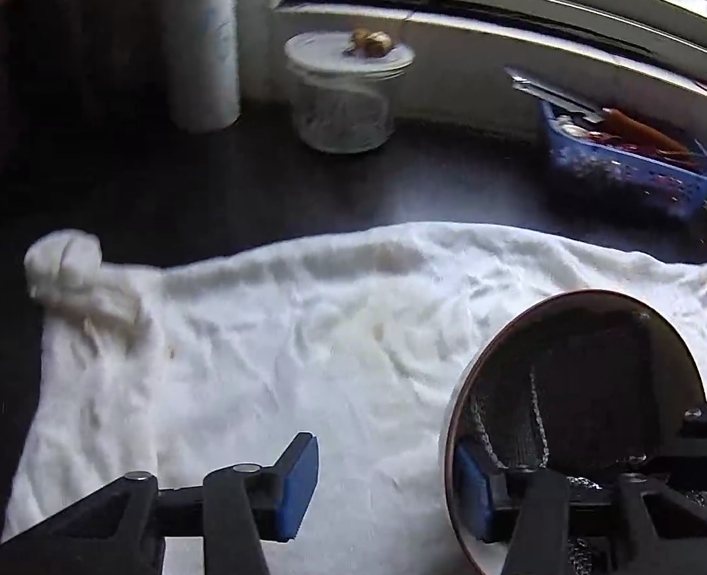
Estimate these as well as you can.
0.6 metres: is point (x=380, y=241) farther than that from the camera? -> No.
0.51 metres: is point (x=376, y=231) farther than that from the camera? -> No.
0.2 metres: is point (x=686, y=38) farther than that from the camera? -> Yes.
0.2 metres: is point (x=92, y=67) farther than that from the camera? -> Yes.
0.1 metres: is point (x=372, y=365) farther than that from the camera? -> Yes.
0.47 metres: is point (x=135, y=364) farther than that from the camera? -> No.
